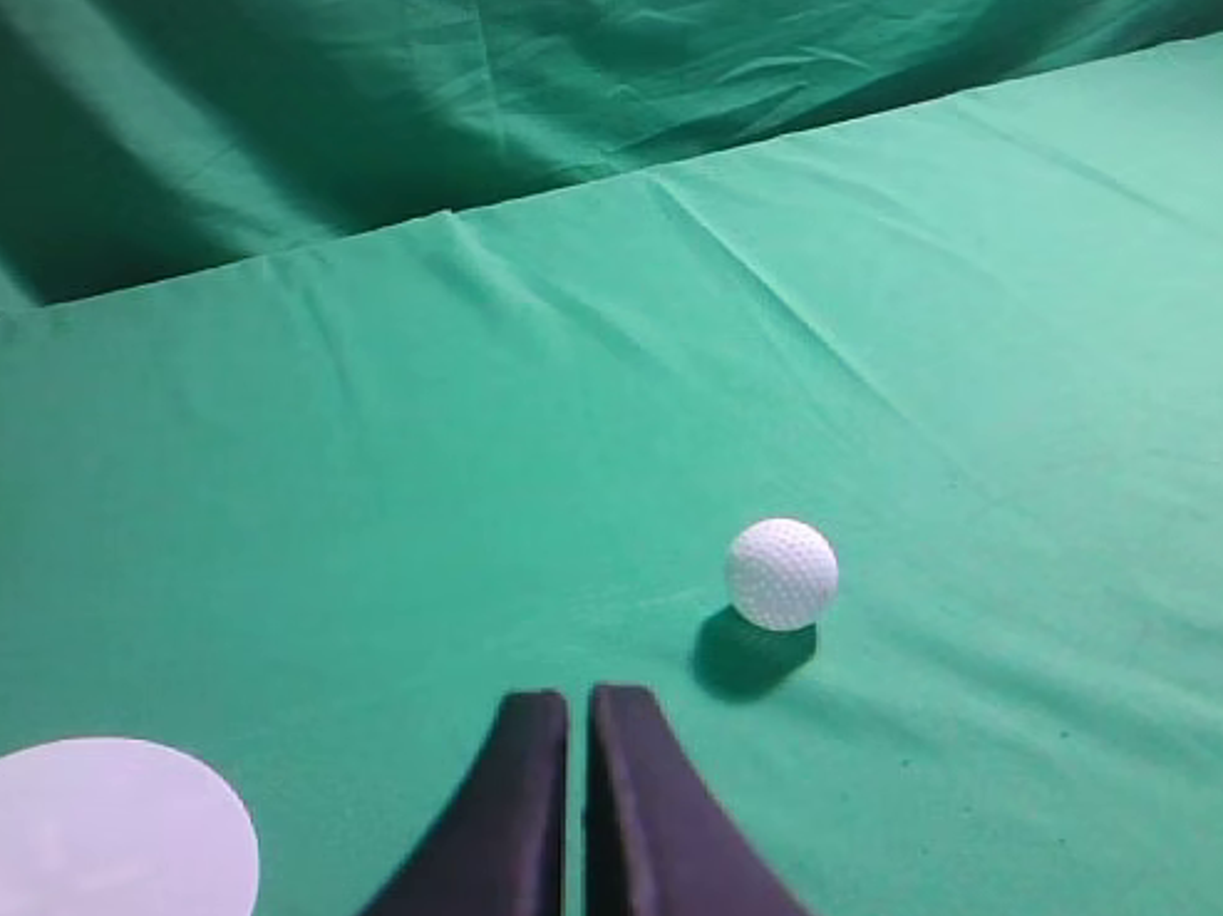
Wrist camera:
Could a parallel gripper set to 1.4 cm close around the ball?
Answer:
no
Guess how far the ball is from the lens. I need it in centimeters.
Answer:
about 38.8 cm
